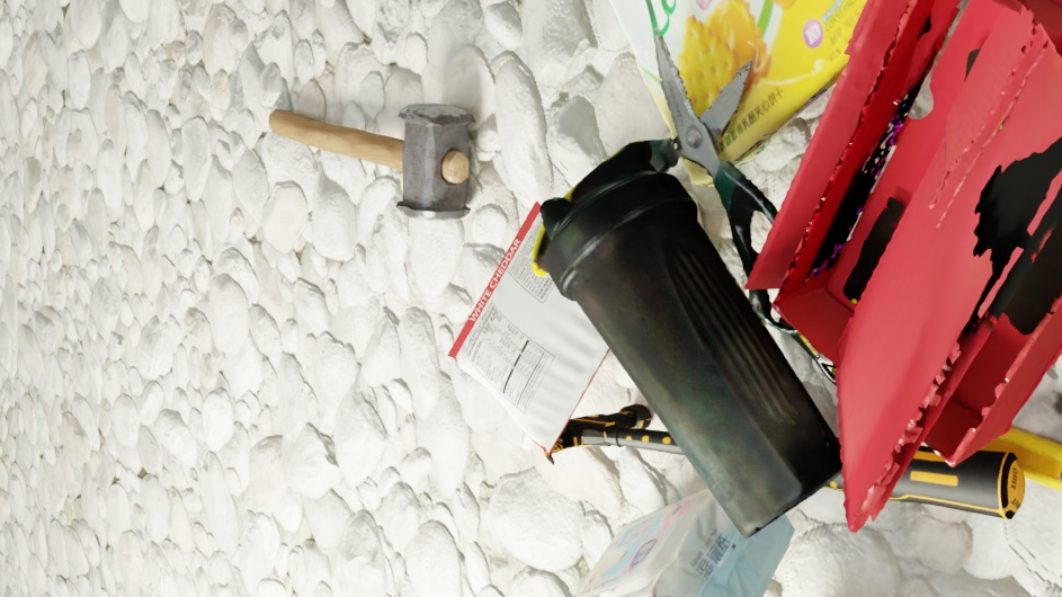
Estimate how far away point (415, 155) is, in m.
0.931
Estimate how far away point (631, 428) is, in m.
0.625
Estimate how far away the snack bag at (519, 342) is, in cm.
70.5
